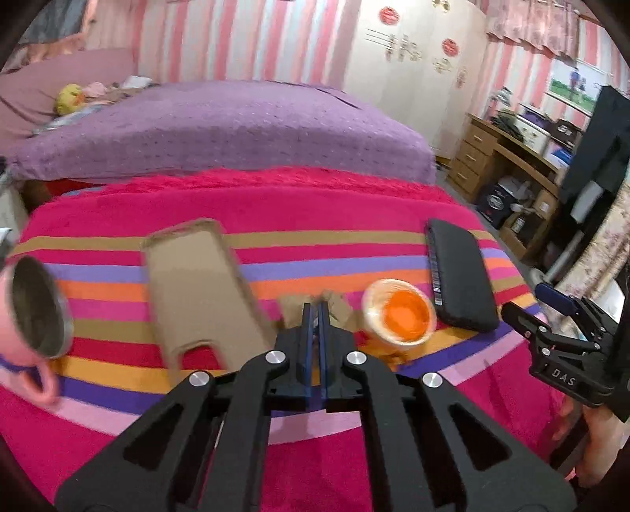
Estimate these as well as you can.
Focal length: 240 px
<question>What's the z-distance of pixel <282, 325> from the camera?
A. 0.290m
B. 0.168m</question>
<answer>B</answer>
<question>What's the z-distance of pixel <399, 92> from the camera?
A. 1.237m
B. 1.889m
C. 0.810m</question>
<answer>B</answer>
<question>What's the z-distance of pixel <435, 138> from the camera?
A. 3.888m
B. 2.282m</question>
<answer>B</answer>
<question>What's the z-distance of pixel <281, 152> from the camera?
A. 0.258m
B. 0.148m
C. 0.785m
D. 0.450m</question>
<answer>C</answer>
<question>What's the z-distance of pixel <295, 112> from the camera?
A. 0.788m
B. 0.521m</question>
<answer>A</answer>
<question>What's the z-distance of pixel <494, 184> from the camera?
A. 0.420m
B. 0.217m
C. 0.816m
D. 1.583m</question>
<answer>D</answer>
